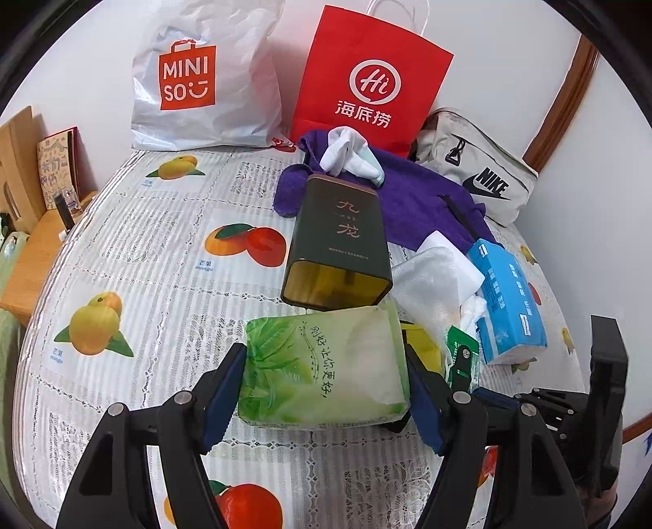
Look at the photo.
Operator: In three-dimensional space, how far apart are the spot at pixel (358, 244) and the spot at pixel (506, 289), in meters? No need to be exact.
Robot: Straight line: 0.20 meters.
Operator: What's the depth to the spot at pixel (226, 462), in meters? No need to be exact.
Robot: That's 0.13 meters.
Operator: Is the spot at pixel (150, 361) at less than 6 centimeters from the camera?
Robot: no
